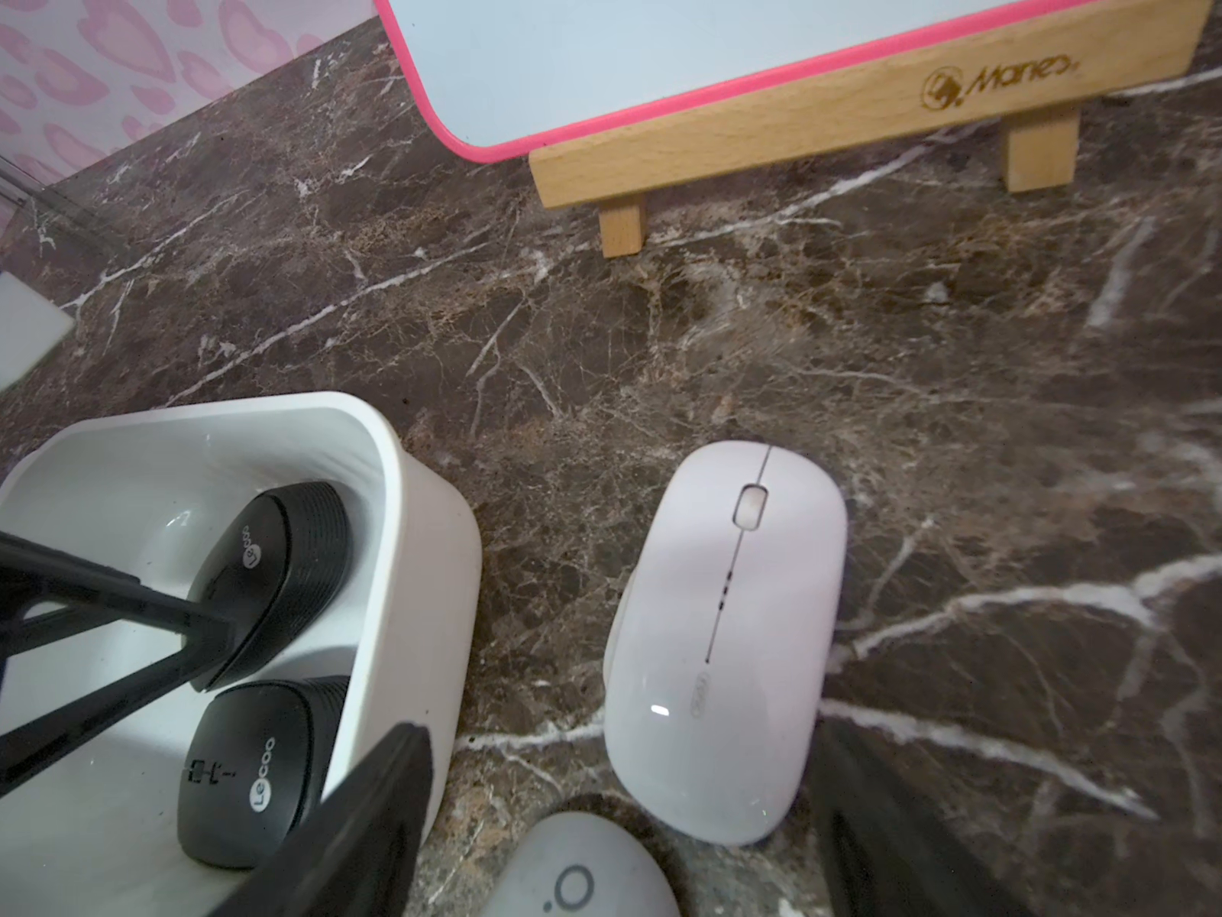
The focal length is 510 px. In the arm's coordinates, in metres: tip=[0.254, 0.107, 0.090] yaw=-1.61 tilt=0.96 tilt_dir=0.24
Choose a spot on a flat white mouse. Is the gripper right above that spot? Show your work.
Flat white mouse: at (725, 636)
Where the gripper would land: (682, 743)
Gap right in the image ≈ 0.014 m
Gap up in the image ≈ 0.026 m
Image right, in the arm's axes = (cos(yaw), sin(yaw)) = (cos(-1.61), sin(-1.61)) = (-0.039, -0.999)
Image up, in the arm's axes = (-sin(yaw), cos(yaw)) = (0.999, -0.039)
Move = gap right × image right + gap up × image up = 0.014 × (-0.039, -0.999) + 0.026 × (0.999, -0.039) = (0.025, -0.015) m
Goal = tip + move = (0.254, 0.107) + (0.025, -0.015) = (0.279, 0.092) m
Distance to move = √(0.025² + (-0.015)²) = 0.029 m
Lined up (within 0.02 m)? 0.029 ≥ 0.02, so no
